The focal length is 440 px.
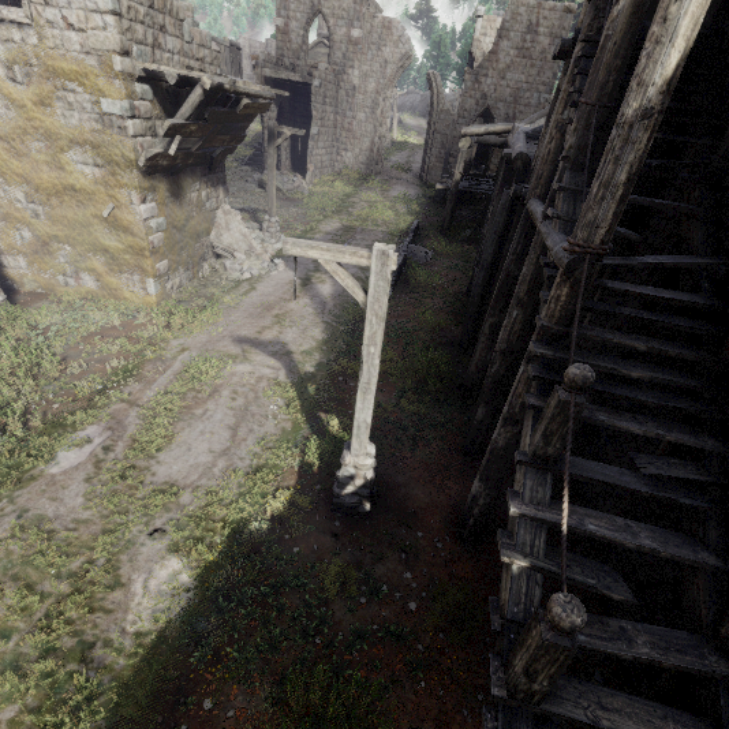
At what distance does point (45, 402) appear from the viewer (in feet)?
34.1

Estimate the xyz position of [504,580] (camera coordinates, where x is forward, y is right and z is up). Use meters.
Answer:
(4.48, 1.51, -2.33)

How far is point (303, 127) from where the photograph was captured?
33603mm

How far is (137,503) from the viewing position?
7.70 meters

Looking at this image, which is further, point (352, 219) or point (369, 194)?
point (369, 194)

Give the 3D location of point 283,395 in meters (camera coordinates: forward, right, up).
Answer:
(10.78, -1.96, -0.78)

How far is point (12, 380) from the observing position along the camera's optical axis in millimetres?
10672

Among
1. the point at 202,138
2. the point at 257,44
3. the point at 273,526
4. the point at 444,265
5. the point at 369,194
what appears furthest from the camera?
the point at 257,44

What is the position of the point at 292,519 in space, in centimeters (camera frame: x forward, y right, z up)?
(781, -128, -282)

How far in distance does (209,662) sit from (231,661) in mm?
278

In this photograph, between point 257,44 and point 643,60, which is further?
point 257,44

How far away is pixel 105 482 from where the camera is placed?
26.4 feet

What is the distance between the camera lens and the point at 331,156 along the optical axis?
33.0 m

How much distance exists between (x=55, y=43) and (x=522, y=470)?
14.4 m

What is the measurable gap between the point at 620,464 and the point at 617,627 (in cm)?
359

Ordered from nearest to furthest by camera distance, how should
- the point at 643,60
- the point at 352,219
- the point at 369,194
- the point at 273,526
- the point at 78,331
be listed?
the point at 643,60 < the point at 273,526 < the point at 78,331 < the point at 352,219 < the point at 369,194

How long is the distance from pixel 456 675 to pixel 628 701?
2481mm

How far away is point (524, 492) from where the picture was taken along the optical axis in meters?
4.70

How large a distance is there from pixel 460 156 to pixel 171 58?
13537 mm

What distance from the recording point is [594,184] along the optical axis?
482cm

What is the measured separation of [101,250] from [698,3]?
14.5 m

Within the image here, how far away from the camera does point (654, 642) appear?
13.2 feet

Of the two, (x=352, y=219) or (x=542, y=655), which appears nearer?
(x=542, y=655)
